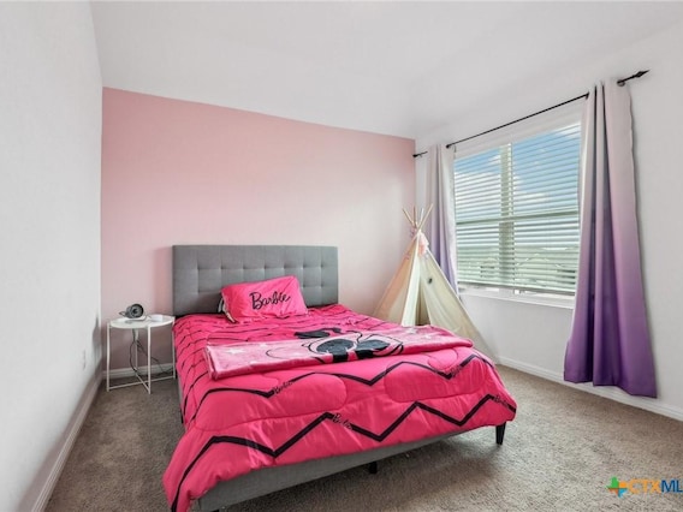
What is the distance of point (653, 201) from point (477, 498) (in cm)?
222

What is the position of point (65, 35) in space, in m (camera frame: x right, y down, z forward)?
(-1.39, -1.11, 1.70)

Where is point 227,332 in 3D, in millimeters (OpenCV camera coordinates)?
(-792, 528, 2401)

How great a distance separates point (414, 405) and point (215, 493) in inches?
34.6

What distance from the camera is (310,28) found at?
103 inches

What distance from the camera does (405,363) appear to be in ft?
5.56

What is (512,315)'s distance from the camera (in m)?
3.31

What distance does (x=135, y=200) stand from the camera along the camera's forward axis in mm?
2947

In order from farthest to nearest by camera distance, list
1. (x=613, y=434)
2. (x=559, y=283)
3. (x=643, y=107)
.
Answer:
(x=559, y=283)
(x=643, y=107)
(x=613, y=434)

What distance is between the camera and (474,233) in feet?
12.3

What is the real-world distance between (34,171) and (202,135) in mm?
2060

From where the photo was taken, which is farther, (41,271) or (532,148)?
(532,148)

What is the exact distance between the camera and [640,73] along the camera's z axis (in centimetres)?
243

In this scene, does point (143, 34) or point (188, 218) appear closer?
point (143, 34)

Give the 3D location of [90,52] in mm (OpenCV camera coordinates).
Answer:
(-1726, -1400, 2334)

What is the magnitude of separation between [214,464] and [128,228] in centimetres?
242

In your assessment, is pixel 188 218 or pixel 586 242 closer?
pixel 586 242

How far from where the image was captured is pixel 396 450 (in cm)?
159

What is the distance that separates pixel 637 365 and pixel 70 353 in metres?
3.45

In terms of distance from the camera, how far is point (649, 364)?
7.80 ft

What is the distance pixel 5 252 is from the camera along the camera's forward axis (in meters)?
1.06

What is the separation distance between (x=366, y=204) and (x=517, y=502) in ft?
10.0

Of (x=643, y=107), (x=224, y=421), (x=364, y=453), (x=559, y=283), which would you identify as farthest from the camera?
(x=559, y=283)
